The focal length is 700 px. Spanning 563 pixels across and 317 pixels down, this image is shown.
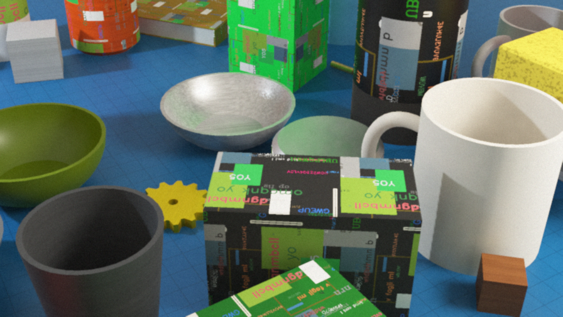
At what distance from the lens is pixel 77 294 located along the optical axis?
0.336 metres

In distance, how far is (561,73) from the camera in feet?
1.555

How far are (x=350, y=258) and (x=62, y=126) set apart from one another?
285mm

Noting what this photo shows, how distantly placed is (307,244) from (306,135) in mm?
158

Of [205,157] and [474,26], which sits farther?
[474,26]

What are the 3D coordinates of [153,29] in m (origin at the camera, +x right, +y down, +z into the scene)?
(-0.143, -0.144, 0.786)

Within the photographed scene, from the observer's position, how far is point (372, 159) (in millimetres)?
430

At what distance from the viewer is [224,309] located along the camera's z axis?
0.354 meters

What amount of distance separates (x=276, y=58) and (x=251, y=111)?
66 mm

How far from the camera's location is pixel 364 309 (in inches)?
13.95

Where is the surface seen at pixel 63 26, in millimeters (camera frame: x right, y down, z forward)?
(-250, -151, 810)

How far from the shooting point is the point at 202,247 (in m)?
0.480

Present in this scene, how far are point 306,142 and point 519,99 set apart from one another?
154mm

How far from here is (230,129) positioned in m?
0.606

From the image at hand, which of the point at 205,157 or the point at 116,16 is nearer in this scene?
the point at 205,157

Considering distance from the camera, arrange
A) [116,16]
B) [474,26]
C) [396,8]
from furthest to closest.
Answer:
[474,26], [116,16], [396,8]

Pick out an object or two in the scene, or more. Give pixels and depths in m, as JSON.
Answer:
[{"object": "block", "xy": [501, 285], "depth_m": 0.417}, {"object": "box", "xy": [313, 222], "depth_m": 0.386}, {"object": "bowl", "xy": [227, 110], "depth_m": 0.631}, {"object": "mug", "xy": [481, 175], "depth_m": 0.418}]

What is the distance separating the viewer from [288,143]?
52.9 cm
